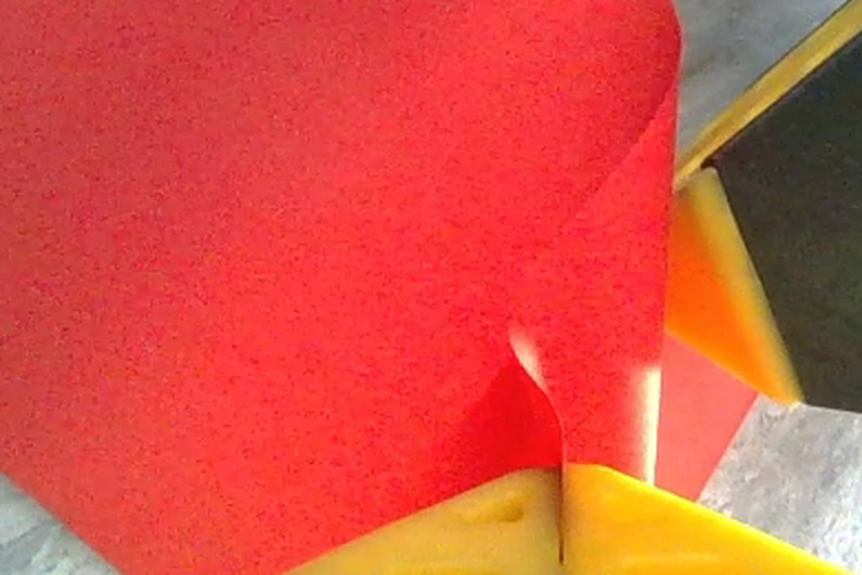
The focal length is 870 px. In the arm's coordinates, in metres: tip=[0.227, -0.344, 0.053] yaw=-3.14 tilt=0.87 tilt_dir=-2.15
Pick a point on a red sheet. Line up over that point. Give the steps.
Red sheet: at (250, 80)
Going straight down, the gripper lands at: (423, 492)
Gap right in the image ≈ -0.028 m
Gap up in the image ≈ 0.054 m
Image right, in the arm's axes = (cos(yaw), sin(yaw)) = (cos(-3.14), sin(-3.14)) = (-1.000, -0.002)
Image up, in the arm's axes = (-sin(yaw), cos(yaw)) = (0.002, -1.000)
Move = gap right × image right + gap up × image up = -0.028 × (-1.000, -0.002) + 0.054 × (0.002, -1.000) = (0.028, -0.054) m
Target = tip + move = (0.227, -0.344) + (0.028, -0.054) = (0.255, -0.398) m
Length of the move = √(0.028² + (-0.054)²) = 0.061 m
Lined up to begin with (within 0.02 m)? 0.061 ≥ 0.02, so no
